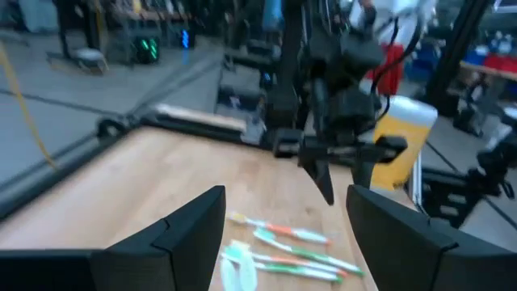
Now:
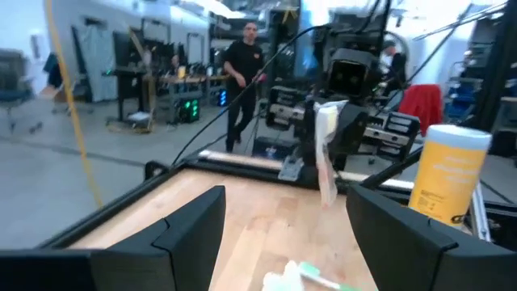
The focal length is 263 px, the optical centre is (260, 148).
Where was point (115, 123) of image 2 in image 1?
[58, 60]
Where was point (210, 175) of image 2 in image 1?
[170, 134]
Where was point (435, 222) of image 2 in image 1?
on the gripper
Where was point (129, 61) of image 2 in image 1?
out of view
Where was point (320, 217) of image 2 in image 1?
[279, 181]
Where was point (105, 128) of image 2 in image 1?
[46, 66]
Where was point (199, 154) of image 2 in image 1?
[160, 112]
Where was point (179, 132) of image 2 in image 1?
[136, 75]
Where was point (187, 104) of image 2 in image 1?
[145, 44]
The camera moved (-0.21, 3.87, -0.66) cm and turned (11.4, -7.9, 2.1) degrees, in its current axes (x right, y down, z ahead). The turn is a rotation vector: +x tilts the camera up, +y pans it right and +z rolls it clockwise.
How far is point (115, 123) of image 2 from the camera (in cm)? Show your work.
Same point in image 1: (58, 60)
Lens distortion: small
Corrected for the turn = (58, 60) rotated by (-11.4, 7.9, -2.1) degrees = (115, 126)
Shift in y = 126 − 123 = 3 px, too small to triangulate
Depth ≈ 434.8 cm
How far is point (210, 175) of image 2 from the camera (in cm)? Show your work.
Same point in image 1: (170, 134)
Lens distortion: small
Corrected for the turn = (170, 134) rotated by (-11.4, 7.9, -2.1) degrees = (209, 189)
Shift in y = 189 − 175 = 14 px
Pixels from centre = 189 − 148 = 41 px
Depth = (focal length × move down − pixels from centre × move ahead) ÷ shift = (263 × 3.87 − 41 × (-0.66)) ÷ 14 = (1017.81 − (-27.06)) ÷ 14 = 1044.87 ÷ 14 = 74.6 cm
